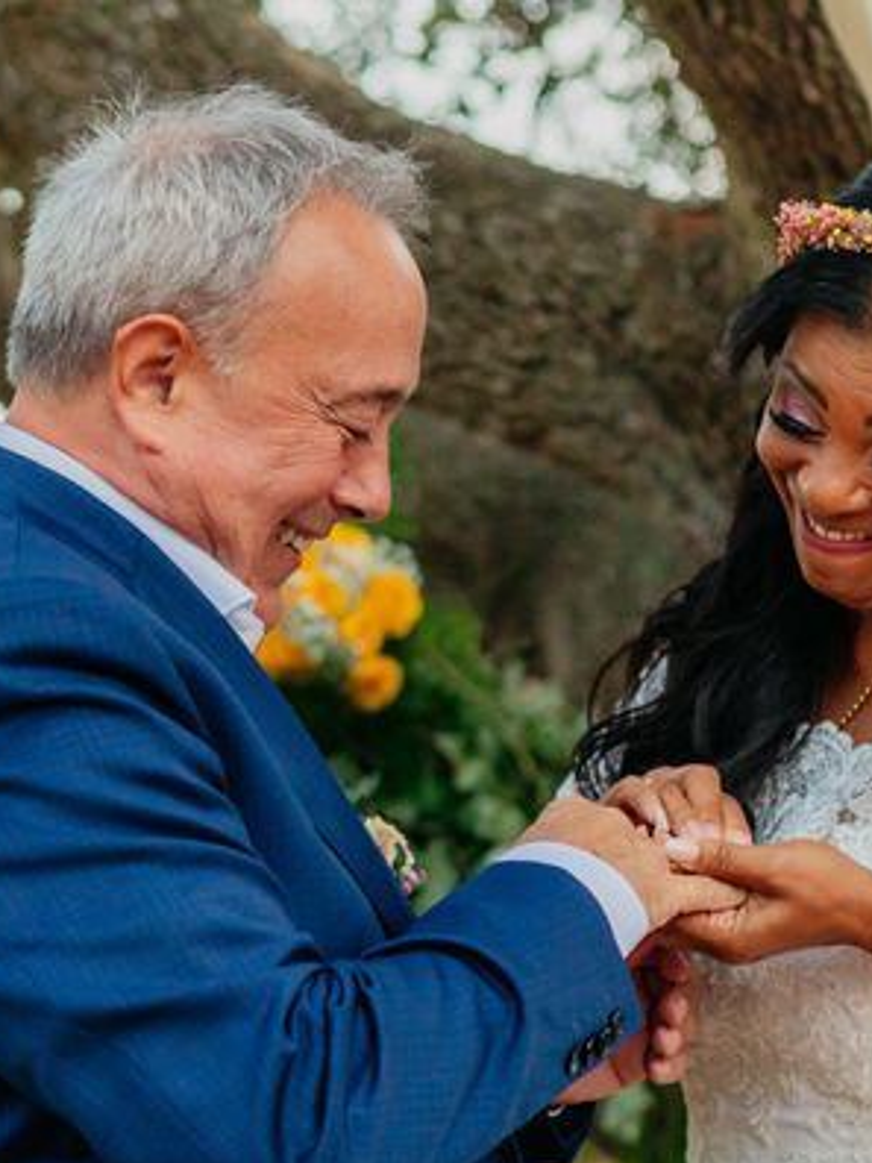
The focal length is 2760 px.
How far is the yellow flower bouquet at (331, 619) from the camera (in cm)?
449.6
